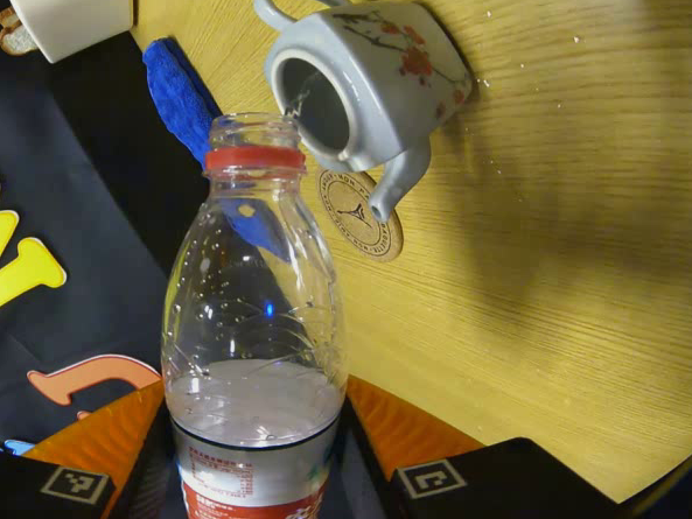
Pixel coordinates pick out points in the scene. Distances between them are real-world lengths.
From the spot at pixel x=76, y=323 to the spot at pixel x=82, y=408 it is 24.0 centimetres.
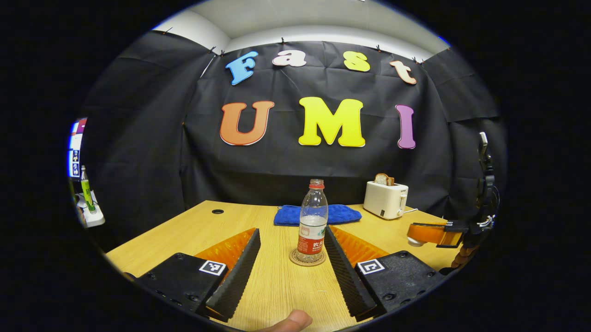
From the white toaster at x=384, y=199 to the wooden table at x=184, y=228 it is 74.0 centimetres.
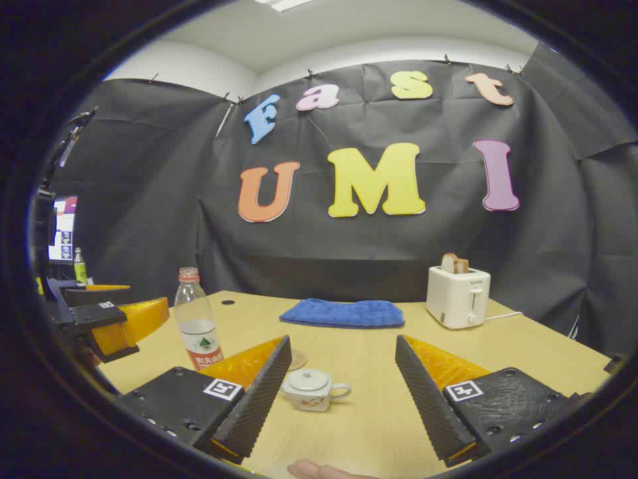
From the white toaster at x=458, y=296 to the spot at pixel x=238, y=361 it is 53.0 centimetres.
